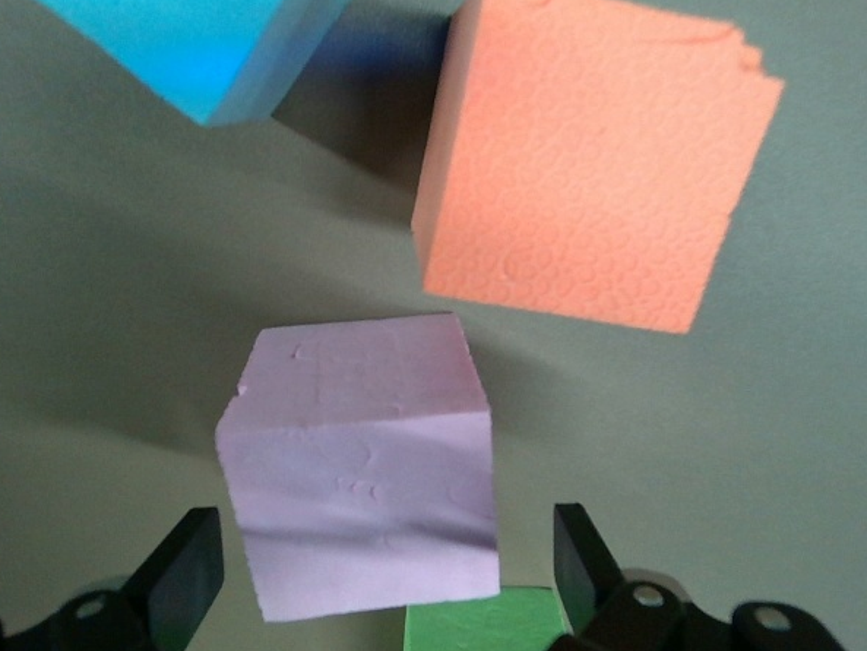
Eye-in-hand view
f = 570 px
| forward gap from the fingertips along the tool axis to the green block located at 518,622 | 4.1 cm |
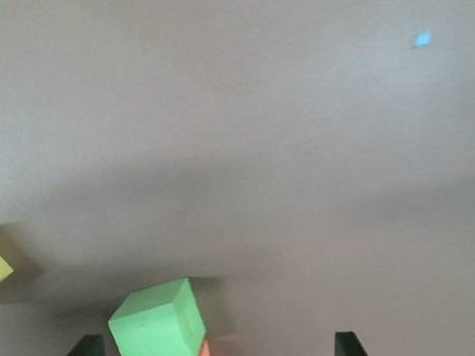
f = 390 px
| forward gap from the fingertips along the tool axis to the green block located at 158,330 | 15.6 cm |
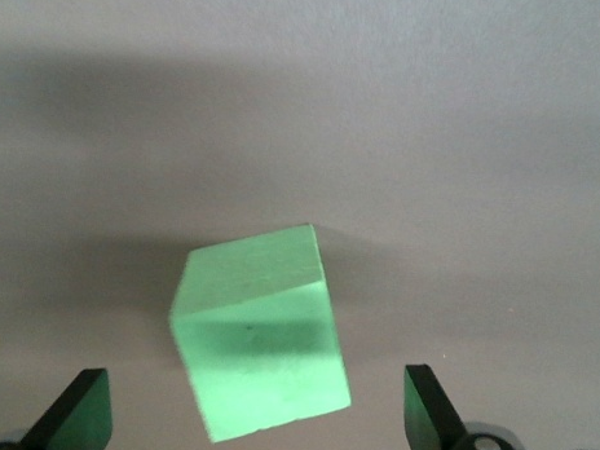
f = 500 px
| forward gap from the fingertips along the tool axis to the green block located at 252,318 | 2.9 cm |
